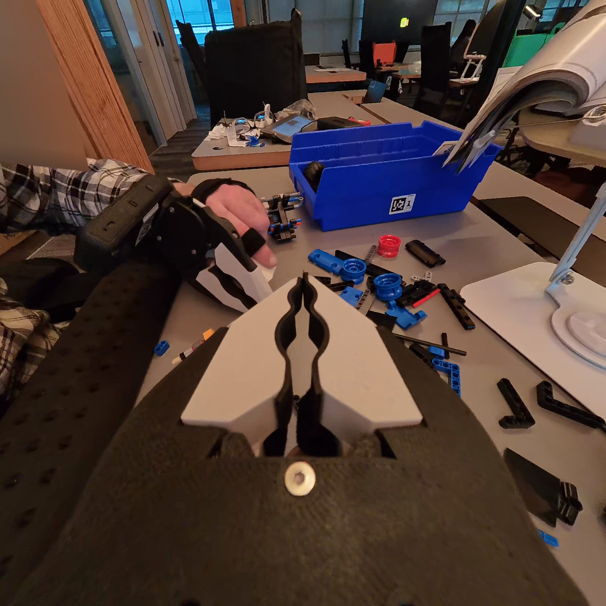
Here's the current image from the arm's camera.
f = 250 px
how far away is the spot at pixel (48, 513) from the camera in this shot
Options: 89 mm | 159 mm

159 mm

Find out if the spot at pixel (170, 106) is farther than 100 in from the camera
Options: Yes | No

Yes

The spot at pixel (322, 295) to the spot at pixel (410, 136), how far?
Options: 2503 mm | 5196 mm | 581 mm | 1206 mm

581 mm

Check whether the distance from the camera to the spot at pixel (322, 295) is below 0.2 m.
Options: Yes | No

Yes

